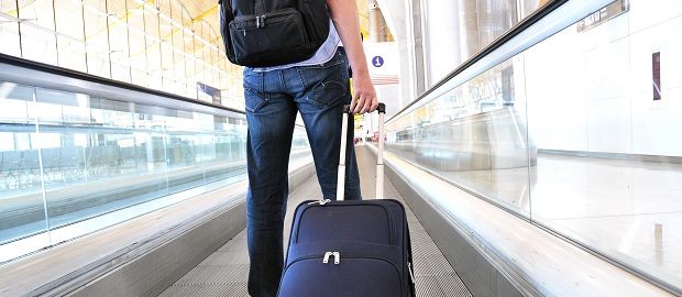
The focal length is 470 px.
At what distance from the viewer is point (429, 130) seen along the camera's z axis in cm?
581

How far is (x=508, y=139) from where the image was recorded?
101 inches

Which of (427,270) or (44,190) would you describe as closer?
(44,190)

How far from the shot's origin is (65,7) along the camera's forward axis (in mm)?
18938

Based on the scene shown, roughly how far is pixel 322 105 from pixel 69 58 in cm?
2166

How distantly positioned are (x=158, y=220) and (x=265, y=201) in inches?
47.8

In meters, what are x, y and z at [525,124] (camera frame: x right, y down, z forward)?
(0.88, -0.11, 2.25)

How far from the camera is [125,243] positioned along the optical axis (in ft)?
7.31

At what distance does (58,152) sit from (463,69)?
2.37 meters

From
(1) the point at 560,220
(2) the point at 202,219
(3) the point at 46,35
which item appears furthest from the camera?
(3) the point at 46,35

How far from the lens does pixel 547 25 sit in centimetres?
161

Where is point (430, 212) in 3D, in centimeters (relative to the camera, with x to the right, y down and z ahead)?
(65, 47, 344)

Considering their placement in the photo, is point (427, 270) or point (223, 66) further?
point (223, 66)

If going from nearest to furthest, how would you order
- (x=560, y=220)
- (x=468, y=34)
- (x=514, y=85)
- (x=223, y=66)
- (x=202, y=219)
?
1. (x=560, y=220)
2. (x=514, y=85)
3. (x=202, y=219)
4. (x=468, y=34)
5. (x=223, y=66)

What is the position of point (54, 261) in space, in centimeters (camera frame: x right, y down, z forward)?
(-115, 45, 189)

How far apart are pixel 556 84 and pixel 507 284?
0.97 metres

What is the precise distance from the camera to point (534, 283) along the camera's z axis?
4.74ft

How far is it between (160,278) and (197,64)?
112ft

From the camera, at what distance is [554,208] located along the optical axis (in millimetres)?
2020

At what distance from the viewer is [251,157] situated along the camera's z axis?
1979 mm

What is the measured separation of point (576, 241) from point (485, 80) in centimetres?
143

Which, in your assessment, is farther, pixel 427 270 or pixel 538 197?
pixel 427 270

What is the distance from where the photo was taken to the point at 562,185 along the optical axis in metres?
2.39
